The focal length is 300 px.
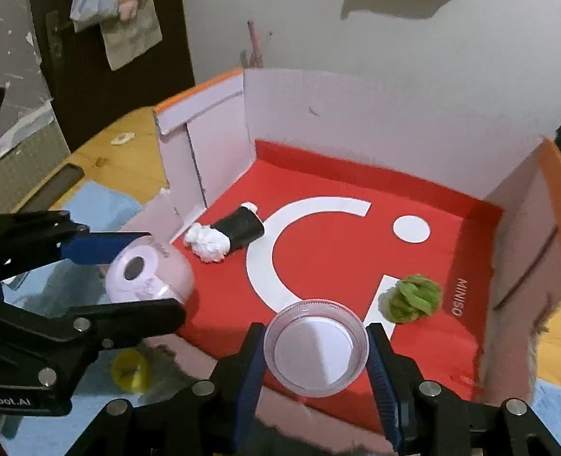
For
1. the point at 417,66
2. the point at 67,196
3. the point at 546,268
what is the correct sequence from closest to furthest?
1. the point at 546,268
2. the point at 67,196
3. the point at 417,66

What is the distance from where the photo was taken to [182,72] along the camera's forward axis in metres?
1.368

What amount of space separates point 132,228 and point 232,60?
1347 millimetres

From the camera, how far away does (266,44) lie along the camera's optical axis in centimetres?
111.1

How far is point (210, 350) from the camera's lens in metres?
0.167

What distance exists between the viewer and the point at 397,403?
0.064 m

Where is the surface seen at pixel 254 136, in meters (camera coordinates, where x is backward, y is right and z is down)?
(-0.288, -0.028, -0.093)

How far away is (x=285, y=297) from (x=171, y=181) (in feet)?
0.435

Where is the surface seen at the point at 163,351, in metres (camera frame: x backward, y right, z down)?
(-0.141, -0.066, 0.065)

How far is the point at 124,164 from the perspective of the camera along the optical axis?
385 millimetres

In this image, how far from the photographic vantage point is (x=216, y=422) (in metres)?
0.063

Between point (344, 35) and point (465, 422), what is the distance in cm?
119.1

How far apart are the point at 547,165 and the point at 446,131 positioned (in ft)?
0.259

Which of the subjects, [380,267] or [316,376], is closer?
[316,376]

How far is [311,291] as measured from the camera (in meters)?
0.190

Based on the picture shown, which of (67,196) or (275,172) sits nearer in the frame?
(275,172)

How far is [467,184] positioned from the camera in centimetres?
19.4
